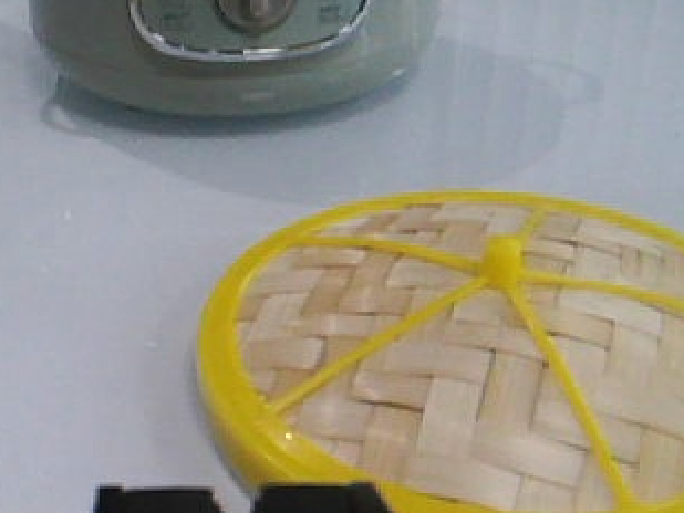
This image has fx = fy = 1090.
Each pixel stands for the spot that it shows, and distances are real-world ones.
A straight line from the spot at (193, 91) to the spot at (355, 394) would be 262 millimetres long.
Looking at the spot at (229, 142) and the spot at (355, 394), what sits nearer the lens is the spot at (355, 394).
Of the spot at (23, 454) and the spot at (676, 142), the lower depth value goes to the spot at (23, 454).
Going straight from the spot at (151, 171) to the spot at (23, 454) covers 223 millimetres.
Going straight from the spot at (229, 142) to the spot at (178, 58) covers 57 millimetres.
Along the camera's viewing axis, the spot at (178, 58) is 555 millimetres out.
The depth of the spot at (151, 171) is 559 millimetres.
